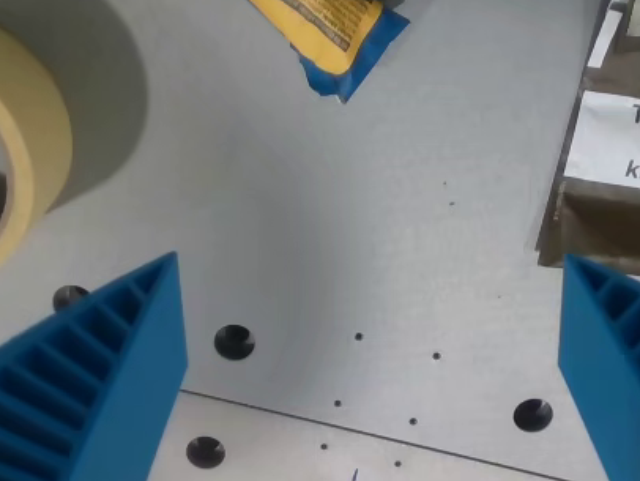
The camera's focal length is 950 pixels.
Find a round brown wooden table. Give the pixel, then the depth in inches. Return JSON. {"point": null, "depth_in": null}
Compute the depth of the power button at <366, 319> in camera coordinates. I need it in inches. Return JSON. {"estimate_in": null}
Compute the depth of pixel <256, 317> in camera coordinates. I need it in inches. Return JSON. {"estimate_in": 16.5}
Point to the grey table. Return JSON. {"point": [388, 223]}
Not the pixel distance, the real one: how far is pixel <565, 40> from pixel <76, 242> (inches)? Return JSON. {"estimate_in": 8.5}
